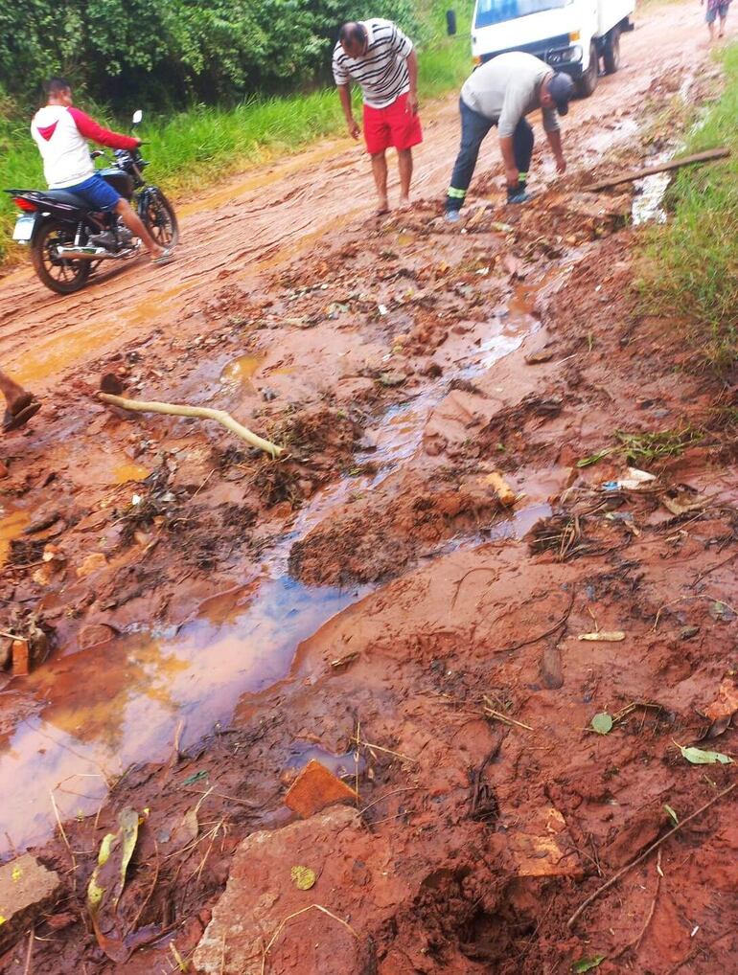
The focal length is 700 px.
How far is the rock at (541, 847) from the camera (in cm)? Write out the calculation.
Edge pixels: (508, 847), (575, 847)
Real size ≈ 17.7 cm
Apparent size = 575 − 508 = 67 px
Distance = focal length × real size ÷ apparent size = 700 × 17.7 ÷ 67 = 184.9 cm
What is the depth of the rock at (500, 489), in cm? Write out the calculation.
Edge pixels: (486, 475), (515, 504)
Real size ≈ 19.7 cm
Apparent size = √((515 − 486)² + (504 − 475)²) = 41 px
Distance = focal length × real size ÷ apparent size = 700 × 19.7 ÷ 41 = 336.3 cm
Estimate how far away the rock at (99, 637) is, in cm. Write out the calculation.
Edge pixels: (77, 643), (117, 630)
Real size ≈ 18.4 cm
Apparent size = √((117 − 77)² + (643 − 630)²) = 42 px
Distance = focal length × real size ÷ apparent size = 700 × 18.4 ÷ 42 = 306.7 cm
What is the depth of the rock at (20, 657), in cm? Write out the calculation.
Edge pixels: (20, 639), (20, 676)
Real size ≈ 15.3 cm
Apparent size = 676 − 639 = 37 px
Distance = focal length × real size ÷ apparent size = 700 × 15.3 ÷ 37 = 289.5 cm
